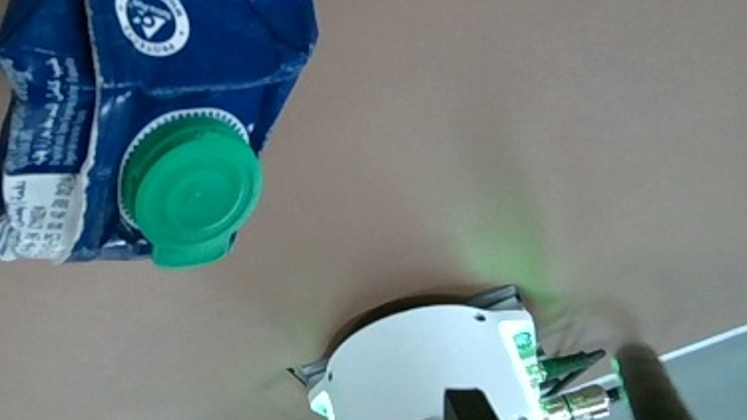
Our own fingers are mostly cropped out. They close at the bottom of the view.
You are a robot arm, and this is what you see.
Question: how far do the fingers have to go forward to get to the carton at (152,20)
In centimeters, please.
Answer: 0.9 cm.

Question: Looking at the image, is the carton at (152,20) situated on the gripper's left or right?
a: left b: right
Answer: a

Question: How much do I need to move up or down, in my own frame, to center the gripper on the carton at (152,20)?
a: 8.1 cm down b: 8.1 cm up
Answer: b

